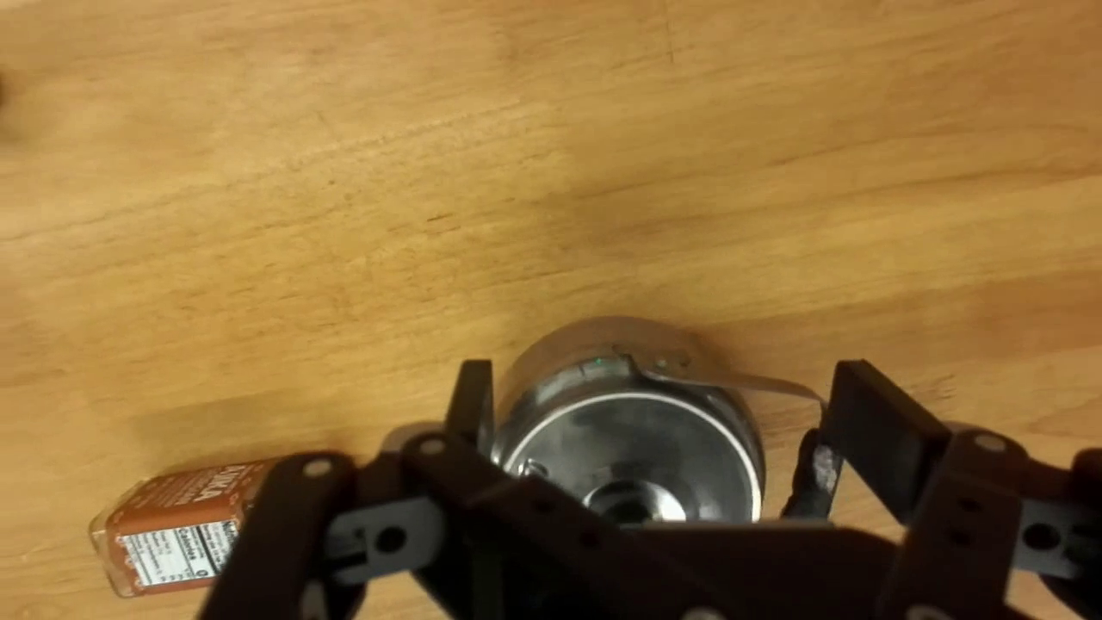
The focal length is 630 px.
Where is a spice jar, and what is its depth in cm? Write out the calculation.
Location: (171, 517)
Edge pixels: (182, 468), (200, 587)
Apparent span = √((200 - 182)² + (587 - 468)²) = 120 px
True span ≈ 5.6 cm
Depth = focal length × true span / apparent span = 630 × 5.6 / 120 = 29.4 cm
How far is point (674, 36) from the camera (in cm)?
25.0
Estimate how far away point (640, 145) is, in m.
0.26
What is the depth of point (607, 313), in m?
0.28
